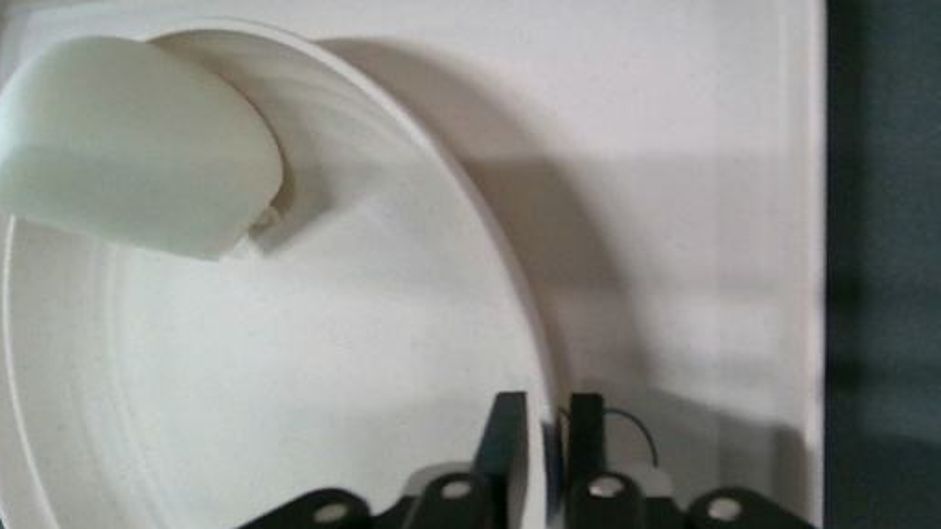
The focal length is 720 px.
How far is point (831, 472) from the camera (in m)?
0.151
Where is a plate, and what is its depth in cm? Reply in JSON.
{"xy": [207, 378], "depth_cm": 21.9}
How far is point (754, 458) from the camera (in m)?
0.155
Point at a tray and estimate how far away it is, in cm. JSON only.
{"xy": [684, 118], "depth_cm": 15.4}
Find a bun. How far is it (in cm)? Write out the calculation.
Position in the image: (133, 144)
Opposite edges: (113, 240), (157, 46)
Size in pixels = √((157 − 113)² + (240 − 46)²) = 199 px
True size ≈ 4.9 cm
Distance = focal length × true size / size in pixels = 720 × 4.9 / 199 = 17.7 cm
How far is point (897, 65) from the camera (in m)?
0.137
